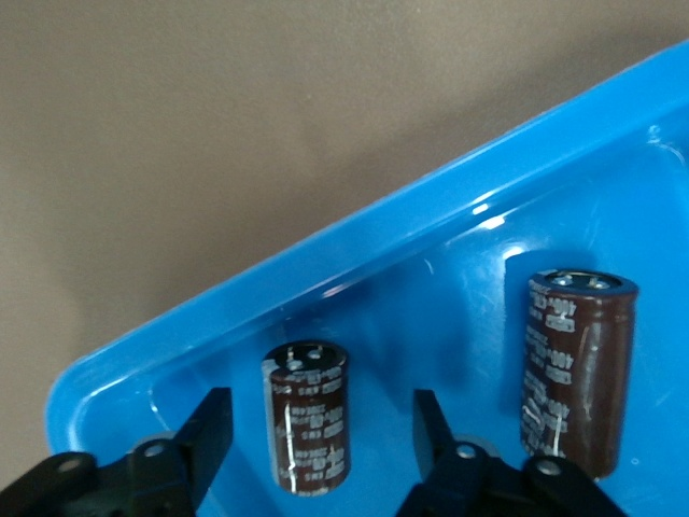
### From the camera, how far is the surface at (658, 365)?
14.6 cm.

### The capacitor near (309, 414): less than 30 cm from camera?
Yep.

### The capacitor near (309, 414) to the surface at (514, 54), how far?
13.3 cm.

